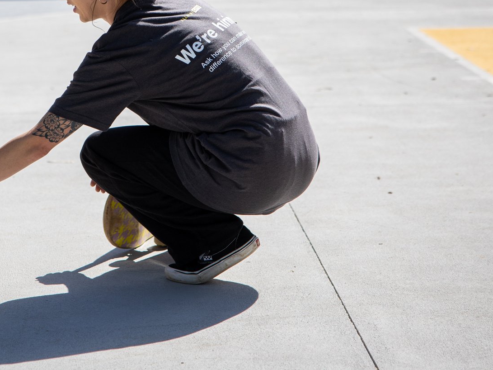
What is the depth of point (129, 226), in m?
3.37
